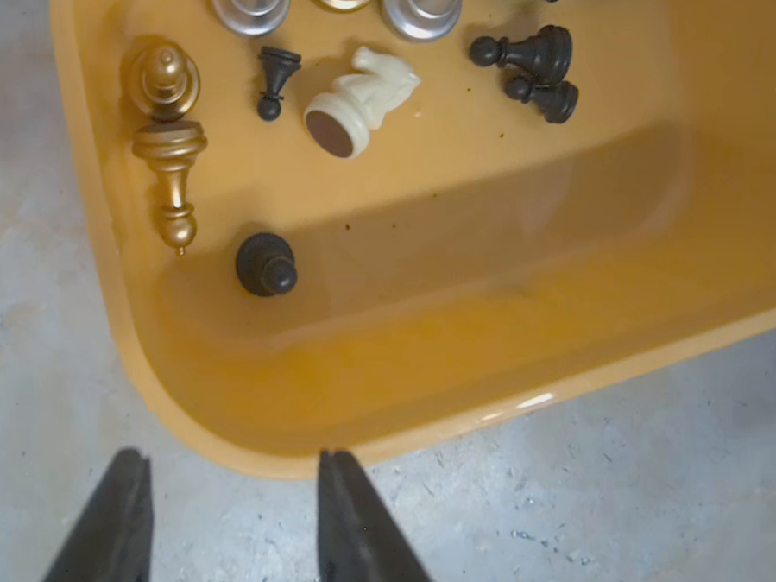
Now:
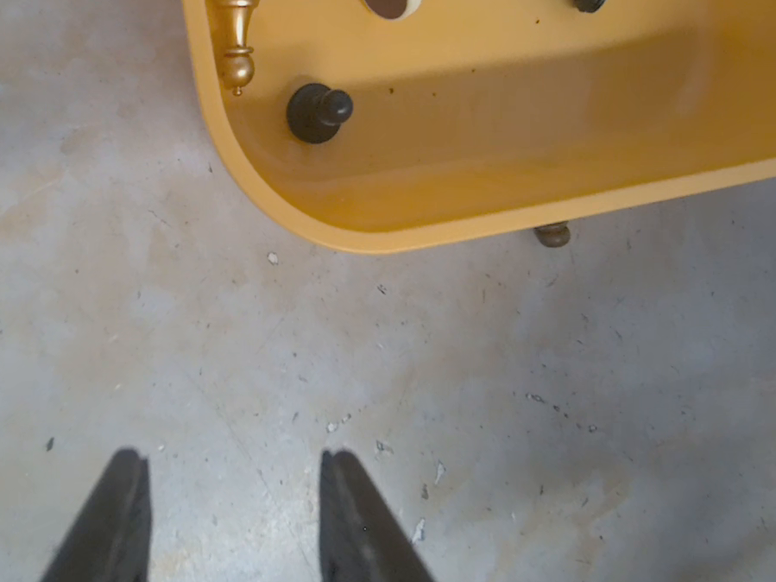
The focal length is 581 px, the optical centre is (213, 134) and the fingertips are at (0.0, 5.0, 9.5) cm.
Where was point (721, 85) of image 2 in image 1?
[705, 187]
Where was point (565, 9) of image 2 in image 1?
[531, 120]
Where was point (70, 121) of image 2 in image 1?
[7, 296]
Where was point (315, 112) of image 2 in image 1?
[260, 276]
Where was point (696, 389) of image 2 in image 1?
[696, 507]
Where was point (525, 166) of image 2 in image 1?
[497, 298]
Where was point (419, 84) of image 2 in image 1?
[378, 216]
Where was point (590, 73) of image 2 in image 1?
[564, 181]
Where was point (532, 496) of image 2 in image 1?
out of view
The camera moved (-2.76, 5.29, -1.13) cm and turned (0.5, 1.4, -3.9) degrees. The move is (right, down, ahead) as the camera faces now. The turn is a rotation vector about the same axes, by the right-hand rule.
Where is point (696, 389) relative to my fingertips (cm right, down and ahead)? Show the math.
In image 1: (696, 507)
Lens distortion: small
With the camera's turn undone = (696, 507) rotated by (-0.5, -1.4, 3.9) degrees = (649, 538)
Disparity in y = 538 − 389 = 149 px
Pixels from centre = 538 − 134 = 404 px
Depth = (focal length × move down − pixels from centre × move ahead) ÷ disparity = (581 × 5.29 − 404 × (-1.13)) ÷ 149 = (3073.49 − (-456.52)) ÷ 149 = 3530.01 ÷ 149 = 23.7 cm
Right of the camera ≈ 19.8 cm
Down from the camera ≈ 9.7 cm
Offset = (right, down, depth) − fingertips = (19.8, 9.7, 23.7) − (0.0, 5.0, 9.5) = (19.8, 4.7, 14.2) cm
Between the fingers? no
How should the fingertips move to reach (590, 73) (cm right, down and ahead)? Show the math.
In image 1: (564, 181)
Lens distortion: small
With the camera's turn undone = (564, 181) rotated by (-0.5, -1.4, 3.9) degrees = (541, 208)
Disparity in y = 208 − 73 = 135 px
Pixels from centre = 208 − 134 = 74 px
Depth = (focal length × move down − pixels from centre × move ahead) ÷ disparity = (581 × 5.29 − 74 × (-1.13)) ÷ 135 = (3073.49 − (-83.62)) ÷ 135 = 3157.11 ÷ 135 = 23.4 cm
Right of the camera = (x − centre x) × depth ÷ focal length = (590 − 213) × 23.4 ÷ 581 = 15.2 cm
Down from the camera = (y − centre y) × depth ÷ focal length = (73 − 134) × 23.4 ÷ 581 = -2.5 cm
Offset = (right, down, depth) − fingertips = (15.2, -2.5, 23.4) − (0.0, 5.0, 9.5) = (15.2, -7.5, 13.9) cm
Between the fingers? no
